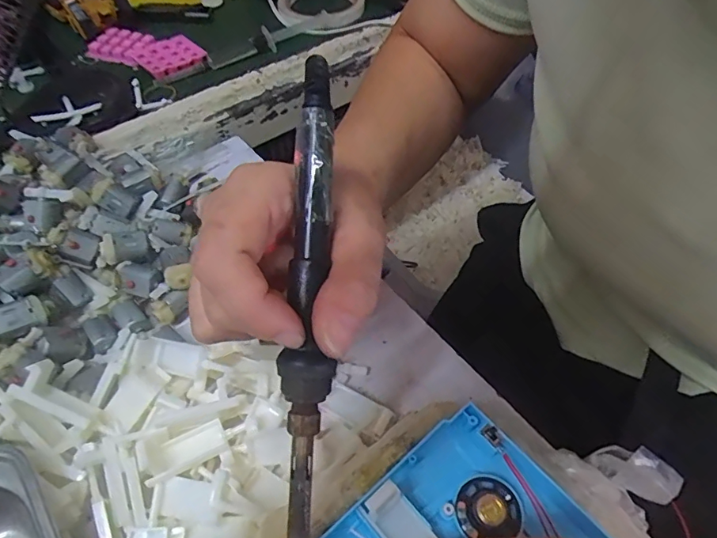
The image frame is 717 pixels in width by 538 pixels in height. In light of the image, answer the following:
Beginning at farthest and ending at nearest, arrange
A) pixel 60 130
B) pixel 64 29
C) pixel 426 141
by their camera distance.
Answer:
pixel 64 29, pixel 60 130, pixel 426 141

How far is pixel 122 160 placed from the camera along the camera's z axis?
1.232 ft

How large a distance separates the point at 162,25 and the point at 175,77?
0.11 m

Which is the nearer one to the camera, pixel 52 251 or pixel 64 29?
pixel 52 251

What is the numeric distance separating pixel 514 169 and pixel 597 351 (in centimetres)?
80.7

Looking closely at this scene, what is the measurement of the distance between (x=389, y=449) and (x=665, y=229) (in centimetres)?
16.1

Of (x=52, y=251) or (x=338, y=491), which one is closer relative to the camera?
(x=338, y=491)

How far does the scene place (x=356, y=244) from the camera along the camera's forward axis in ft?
0.63

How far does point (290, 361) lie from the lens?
18.1 centimetres

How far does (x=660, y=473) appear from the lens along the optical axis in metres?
0.22

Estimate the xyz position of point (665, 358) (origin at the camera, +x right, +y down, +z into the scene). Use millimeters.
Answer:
(205, 59, 322)

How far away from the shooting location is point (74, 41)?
0.48 m

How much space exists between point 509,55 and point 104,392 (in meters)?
0.35

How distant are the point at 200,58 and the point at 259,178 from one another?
356 mm

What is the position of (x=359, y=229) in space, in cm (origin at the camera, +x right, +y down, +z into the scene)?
(0.0, -1.6, 19.8)

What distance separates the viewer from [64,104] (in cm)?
41.2

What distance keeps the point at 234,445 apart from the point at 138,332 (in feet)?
0.32

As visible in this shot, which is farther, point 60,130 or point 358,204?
point 60,130

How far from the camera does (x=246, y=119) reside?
1.432 feet

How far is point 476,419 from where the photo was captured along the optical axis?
0.23m

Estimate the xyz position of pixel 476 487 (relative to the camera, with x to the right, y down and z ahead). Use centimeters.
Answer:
(5.4, 10.0, 22.0)

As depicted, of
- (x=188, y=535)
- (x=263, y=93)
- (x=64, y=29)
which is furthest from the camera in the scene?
(x=64, y=29)

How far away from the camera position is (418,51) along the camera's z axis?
0.36 meters
